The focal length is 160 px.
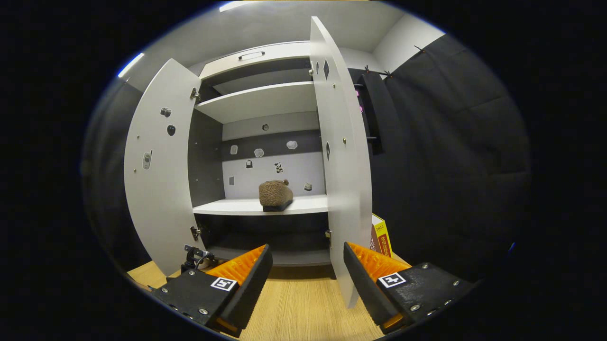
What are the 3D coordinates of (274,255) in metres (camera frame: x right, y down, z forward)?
(-0.107, 0.328, 0.465)

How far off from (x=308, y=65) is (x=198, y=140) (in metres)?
0.554

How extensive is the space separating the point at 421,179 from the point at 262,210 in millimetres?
839

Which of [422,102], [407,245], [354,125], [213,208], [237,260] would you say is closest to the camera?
[237,260]

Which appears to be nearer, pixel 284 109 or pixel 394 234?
pixel 284 109

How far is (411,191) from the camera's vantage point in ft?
2.439

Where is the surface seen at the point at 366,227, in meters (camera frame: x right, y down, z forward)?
(0.065, 0.063, 0.141)

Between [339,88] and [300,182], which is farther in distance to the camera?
[300,182]

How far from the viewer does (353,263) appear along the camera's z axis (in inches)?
4.04

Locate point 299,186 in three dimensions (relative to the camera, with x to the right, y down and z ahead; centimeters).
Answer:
(-2.3, 6.3, 68.4)

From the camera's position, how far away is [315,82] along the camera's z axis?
35.5 centimetres

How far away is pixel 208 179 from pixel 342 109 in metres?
0.606

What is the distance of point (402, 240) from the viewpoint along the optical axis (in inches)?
29.37

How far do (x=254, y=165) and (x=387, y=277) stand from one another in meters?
0.692

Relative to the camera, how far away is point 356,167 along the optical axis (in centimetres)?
14.5

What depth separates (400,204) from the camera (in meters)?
0.768

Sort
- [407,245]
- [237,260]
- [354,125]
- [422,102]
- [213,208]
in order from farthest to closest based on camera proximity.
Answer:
[407,245] > [422,102] > [213,208] > [354,125] > [237,260]

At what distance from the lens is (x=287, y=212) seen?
16.18 inches

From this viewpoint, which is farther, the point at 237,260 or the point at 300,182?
the point at 300,182

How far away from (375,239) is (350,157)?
0.409m

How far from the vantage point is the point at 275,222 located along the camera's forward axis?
65.3cm

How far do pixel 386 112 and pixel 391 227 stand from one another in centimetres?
81.7

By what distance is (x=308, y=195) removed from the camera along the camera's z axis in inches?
26.69
